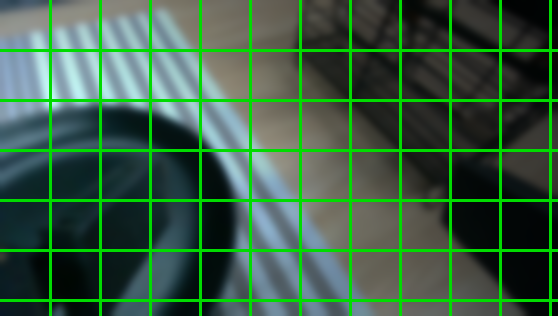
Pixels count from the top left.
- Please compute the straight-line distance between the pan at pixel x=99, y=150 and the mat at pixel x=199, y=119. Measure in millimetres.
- Approximately 85 mm
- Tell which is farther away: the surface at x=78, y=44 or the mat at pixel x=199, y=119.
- The surface at x=78, y=44
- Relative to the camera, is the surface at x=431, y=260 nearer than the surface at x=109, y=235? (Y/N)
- N
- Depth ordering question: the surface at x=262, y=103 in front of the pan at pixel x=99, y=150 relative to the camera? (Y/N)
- N
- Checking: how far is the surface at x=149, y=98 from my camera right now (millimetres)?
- Approximately 275 mm
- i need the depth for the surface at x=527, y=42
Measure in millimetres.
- Approximately 403 mm
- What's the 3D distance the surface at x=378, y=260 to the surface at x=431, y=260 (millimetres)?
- Approximately 40 mm
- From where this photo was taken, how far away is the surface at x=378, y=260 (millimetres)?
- Approximately 204 mm
